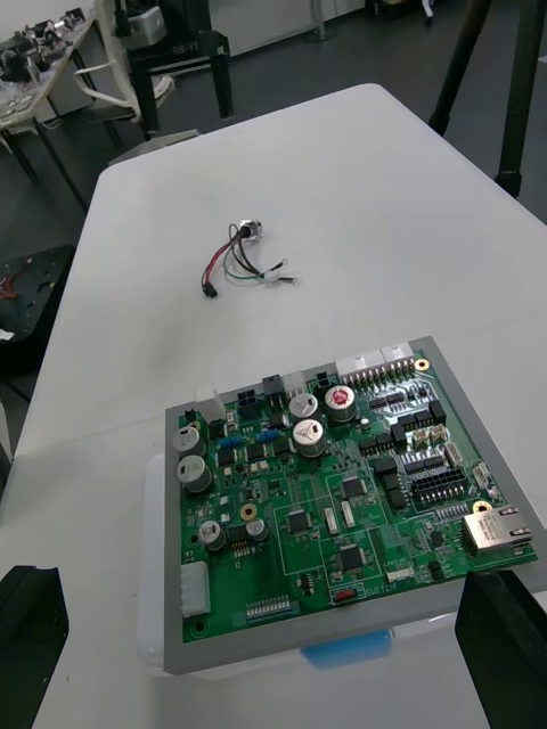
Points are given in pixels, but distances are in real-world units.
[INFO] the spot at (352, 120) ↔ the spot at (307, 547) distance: 98 cm
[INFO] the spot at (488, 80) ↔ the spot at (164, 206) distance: 296 cm
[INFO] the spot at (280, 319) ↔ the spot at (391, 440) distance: 34 cm
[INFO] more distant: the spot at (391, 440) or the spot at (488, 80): the spot at (488, 80)
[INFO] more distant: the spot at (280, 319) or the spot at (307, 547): the spot at (280, 319)
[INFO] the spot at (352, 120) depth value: 97 cm
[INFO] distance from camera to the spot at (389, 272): 59 cm
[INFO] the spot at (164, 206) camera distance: 90 cm
